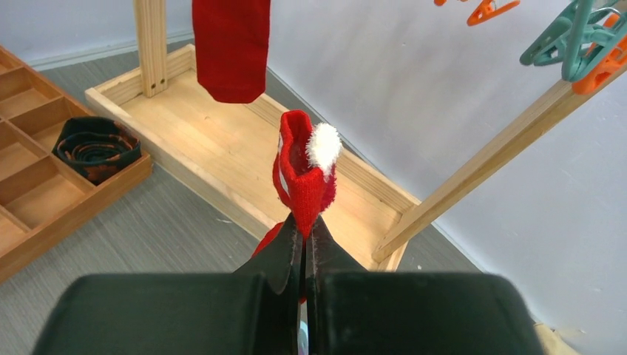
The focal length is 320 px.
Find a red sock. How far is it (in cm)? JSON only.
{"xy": [229, 21], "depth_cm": 28.7}
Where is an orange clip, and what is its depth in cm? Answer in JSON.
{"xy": [593, 83], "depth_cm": 24.7}
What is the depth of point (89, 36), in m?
0.669
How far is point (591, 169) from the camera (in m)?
0.459
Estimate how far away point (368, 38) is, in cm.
59.6
